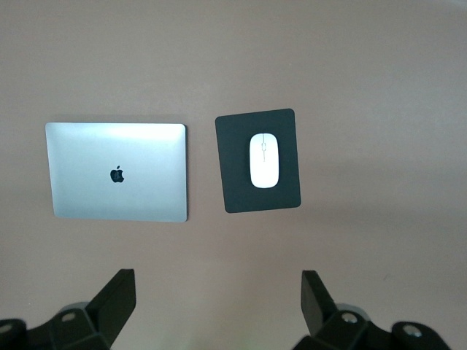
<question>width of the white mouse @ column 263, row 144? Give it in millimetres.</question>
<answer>Around 58 mm, I'd say.</answer>
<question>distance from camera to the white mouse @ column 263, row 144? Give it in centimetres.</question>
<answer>57.2 cm, roughly.</answer>
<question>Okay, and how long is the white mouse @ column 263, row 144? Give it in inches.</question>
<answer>It's about 4.3 in long.</answer>
